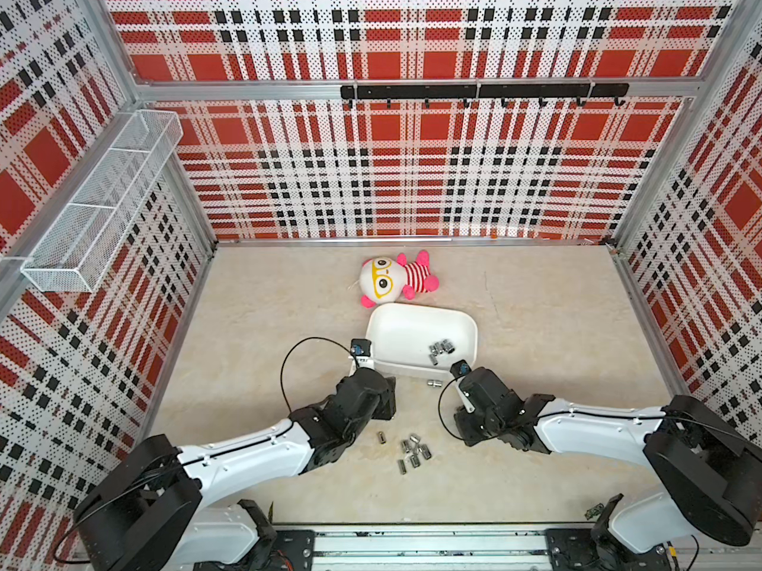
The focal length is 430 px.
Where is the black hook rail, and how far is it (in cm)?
(386, 93), 89.8 cm
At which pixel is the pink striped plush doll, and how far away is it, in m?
(383, 279), 1.054 m
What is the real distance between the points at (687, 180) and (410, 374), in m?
0.78
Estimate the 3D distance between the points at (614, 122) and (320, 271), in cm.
80.5
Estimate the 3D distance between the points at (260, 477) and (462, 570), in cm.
42.9
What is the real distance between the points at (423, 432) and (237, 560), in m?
0.40
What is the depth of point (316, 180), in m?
1.14
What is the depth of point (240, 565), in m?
0.64
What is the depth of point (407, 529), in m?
0.78
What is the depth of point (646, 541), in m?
0.60
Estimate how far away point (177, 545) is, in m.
0.44
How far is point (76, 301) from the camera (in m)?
0.76
